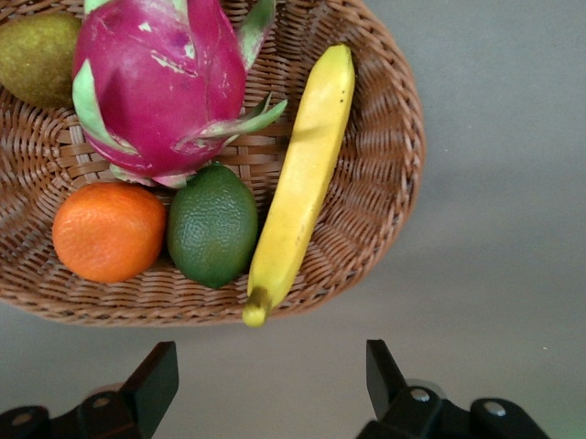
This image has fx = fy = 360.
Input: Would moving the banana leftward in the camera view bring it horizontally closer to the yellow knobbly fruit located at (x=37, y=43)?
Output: yes
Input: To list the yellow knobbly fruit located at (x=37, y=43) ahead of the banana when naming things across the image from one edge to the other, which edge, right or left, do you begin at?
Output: left
